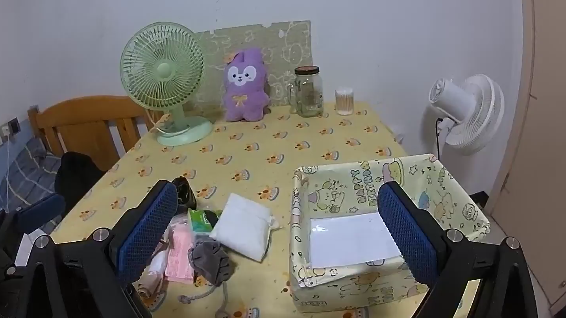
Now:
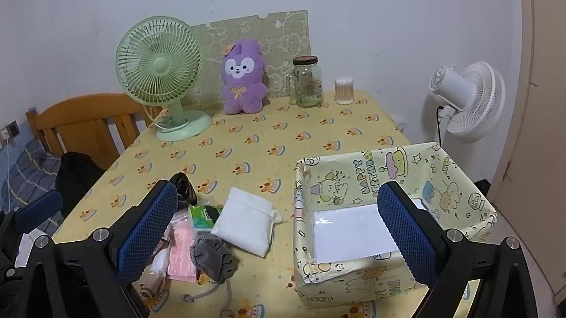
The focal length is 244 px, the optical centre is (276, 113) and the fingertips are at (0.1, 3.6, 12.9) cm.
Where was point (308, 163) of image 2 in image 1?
[306, 171]
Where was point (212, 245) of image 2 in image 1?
[210, 248]
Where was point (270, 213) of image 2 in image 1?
[268, 220]
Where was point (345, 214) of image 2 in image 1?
[341, 222]
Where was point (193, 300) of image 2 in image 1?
[190, 301]
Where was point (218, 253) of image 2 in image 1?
[216, 256]
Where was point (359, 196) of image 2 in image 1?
[355, 205]
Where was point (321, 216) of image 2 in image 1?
[318, 223]
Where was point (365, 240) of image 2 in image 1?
[360, 247]
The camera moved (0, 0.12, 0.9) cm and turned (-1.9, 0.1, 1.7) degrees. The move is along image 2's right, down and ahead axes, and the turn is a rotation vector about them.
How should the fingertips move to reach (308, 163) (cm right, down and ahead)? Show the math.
Same point in image 1: (306, 171)
Lens distortion: small
Without the rotation = (306, 171) rotated by (1.9, -0.1, -1.7) degrees = (307, 162)
Parallax in x = 307 − 308 = -1 px, too small to triangulate
Estimated depth ≈ 29.5 cm
Right of the camera = (x − centre x) × depth ÷ focal length = (308 − 276) × 29.5 ÷ 244 = 3.9 cm
Down from the camera = (y − centre y) × depth ÷ focal length = (163 − 113) × 29.5 ÷ 244 = 6.0 cm
Offset = (right, down, depth) − fingertips = (3.9, 6.0, 29.5) − (0.1, 3.6, 12.9) = (3.8, 2.4, 16.6) cm
Is that point where the fingertips would close? no
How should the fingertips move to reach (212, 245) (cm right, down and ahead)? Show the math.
Same point in image 1: (210, 248)
Lens distortion: too large to triangulate
Estimated depth ≈ 23.9 cm
Right of the camera ≈ -7.2 cm
Down from the camera ≈ 14.8 cm
Offset = (right, down, depth) − fingertips = (-7.2, 14.8, 23.9) − (0.1, 3.6, 12.9) = (-7.3, 11.2, 11.0) cm
Is that point where the fingertips would close? no
